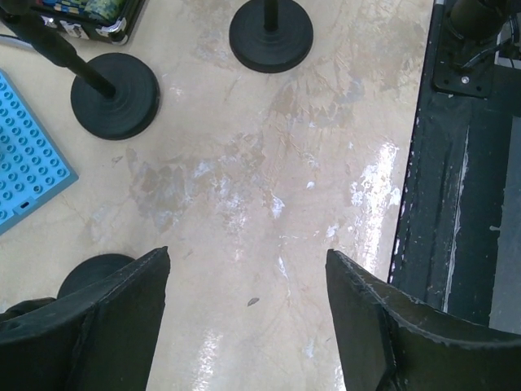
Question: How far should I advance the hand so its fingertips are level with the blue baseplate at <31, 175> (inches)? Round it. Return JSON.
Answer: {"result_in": 8}

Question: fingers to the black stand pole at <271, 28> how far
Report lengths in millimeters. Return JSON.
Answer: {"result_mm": 379}

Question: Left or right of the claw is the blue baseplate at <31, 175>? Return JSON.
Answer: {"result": "left"}

